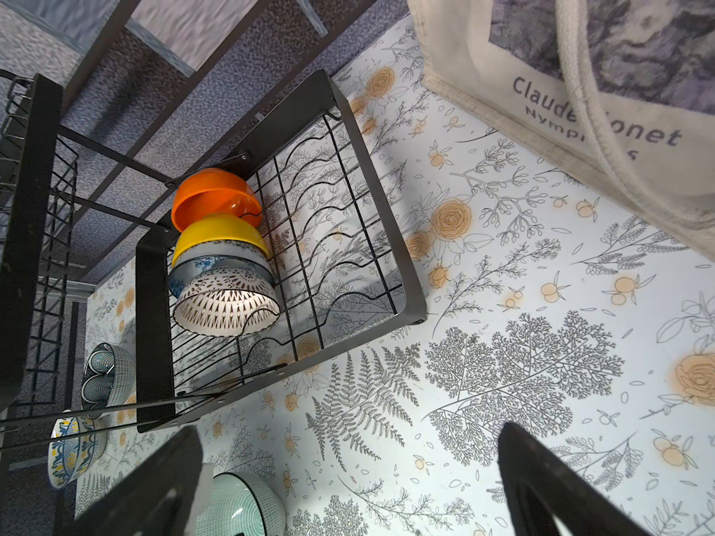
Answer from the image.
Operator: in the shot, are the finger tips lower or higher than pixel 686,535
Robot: Higher
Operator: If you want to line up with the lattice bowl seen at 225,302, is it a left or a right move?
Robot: Left
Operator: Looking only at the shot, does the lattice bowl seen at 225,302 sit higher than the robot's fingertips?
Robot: Yes
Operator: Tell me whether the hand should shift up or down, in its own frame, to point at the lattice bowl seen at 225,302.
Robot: Down
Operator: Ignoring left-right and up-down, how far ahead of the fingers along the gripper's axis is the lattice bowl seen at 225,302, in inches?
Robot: 10.6 in
